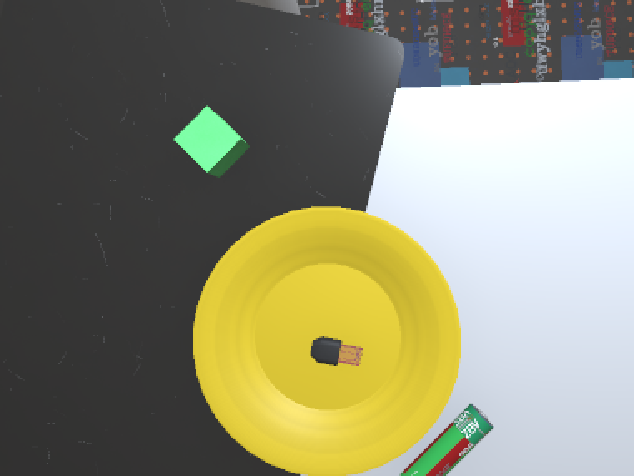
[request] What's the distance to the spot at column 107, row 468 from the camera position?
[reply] about 401 mm
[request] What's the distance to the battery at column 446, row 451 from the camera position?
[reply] about 364 mm
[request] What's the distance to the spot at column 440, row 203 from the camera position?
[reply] about 384 mm
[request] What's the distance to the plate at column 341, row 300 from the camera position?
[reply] about 383 mm
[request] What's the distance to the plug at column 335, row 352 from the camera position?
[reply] about 371 mm
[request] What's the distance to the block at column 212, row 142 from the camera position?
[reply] about 361 mm
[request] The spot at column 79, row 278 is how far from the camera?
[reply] about 402 mm
